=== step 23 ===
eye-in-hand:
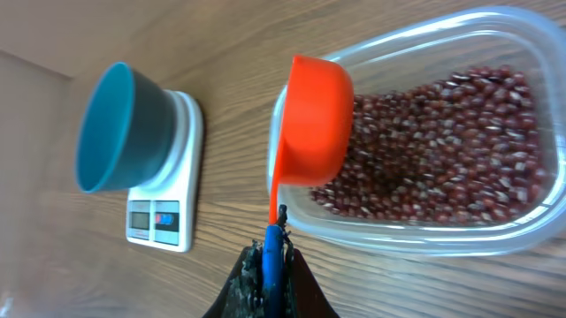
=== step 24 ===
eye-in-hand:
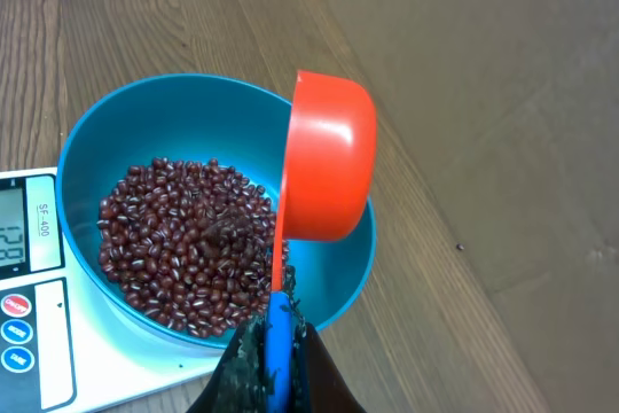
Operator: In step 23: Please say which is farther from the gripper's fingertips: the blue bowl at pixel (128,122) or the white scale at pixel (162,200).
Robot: white scale
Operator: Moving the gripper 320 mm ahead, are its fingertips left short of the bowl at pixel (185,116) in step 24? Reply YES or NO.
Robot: NO
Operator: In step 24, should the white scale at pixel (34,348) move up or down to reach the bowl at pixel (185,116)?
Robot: up
